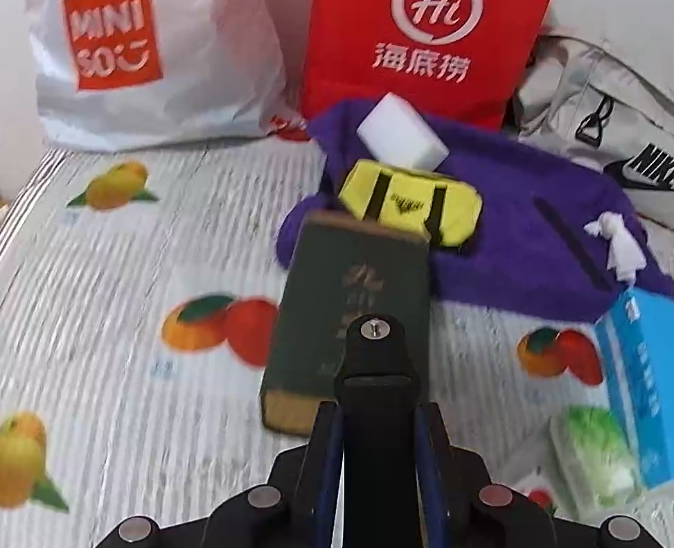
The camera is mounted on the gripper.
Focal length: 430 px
Report the depth value at the yellow pouch at (412, 204). Give it in mm.
Answer:
334 mm.
what depth is the black holder at (377, 450) at
Give it in mm.
Answer:
116 mm.
Camera distance of the white sponge block at (402, 131) (mm)?
Answer:
368 mm.
Please identify which of the point at (156, 281) and the small knotted white tissue at (616, 242) is nearest the camera.
Answer:
The point at (156, 281).
Along the viewing direction, how far away is the point at (523, 314) (mm)?
Answer:
312 mm.
What is the Euclidean distance between the white sponge block at (402, 131) and the yellow pouch at (412, 204) (mm)?
Answer:
81 mm.
Check: the point at (438, 86) nearer than 220 mm to camera?
Answer:
No.
